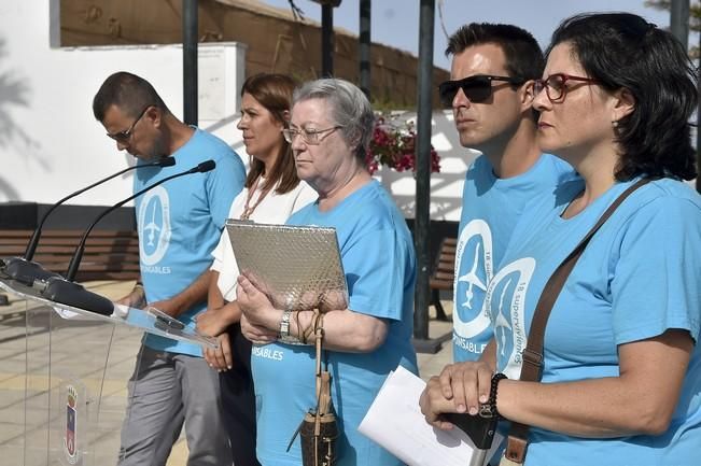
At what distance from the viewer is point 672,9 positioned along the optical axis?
5895 millimetres

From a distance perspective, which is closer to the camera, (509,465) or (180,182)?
(509,465)

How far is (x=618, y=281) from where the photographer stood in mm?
1575

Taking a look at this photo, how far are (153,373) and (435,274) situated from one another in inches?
224

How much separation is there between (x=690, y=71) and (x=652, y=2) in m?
14.6

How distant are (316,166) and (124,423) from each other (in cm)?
85

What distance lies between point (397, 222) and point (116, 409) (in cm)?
87

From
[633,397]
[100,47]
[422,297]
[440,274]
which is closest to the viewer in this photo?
[633,397]

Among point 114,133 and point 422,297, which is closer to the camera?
point 114,133

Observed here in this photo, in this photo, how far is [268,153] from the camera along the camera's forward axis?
3418 millimetres

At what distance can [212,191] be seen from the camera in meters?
3.49

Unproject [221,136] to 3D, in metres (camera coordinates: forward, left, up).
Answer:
(10.83, 1.46, 1.10)

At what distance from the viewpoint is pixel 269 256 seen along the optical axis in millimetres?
2359

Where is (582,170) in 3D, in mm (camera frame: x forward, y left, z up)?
(1777, -430, 116)

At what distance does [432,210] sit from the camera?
10.3 meters

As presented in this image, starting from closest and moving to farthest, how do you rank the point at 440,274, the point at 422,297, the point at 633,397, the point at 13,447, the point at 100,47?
the point at 633,397 < the point at 13,447 < the point at 422,297 < the point at 440,274 < the point at 100,47

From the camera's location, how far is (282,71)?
49.7 feet

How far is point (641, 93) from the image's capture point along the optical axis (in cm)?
166

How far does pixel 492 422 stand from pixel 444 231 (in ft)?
27.8

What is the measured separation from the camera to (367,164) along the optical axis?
2.74m

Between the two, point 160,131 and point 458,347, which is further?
point 160,131

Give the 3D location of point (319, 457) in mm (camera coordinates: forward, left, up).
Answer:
(2309, 75, -543)

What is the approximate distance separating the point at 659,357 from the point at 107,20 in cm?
1319
